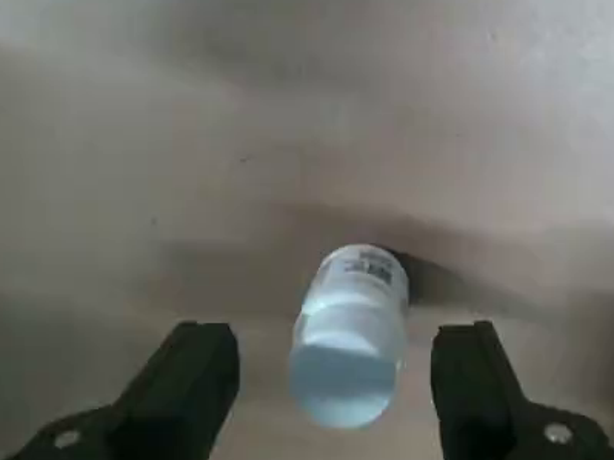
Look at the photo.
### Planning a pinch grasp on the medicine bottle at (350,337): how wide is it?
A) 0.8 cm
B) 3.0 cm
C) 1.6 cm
B)

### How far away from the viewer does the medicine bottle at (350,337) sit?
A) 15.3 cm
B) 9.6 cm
A)

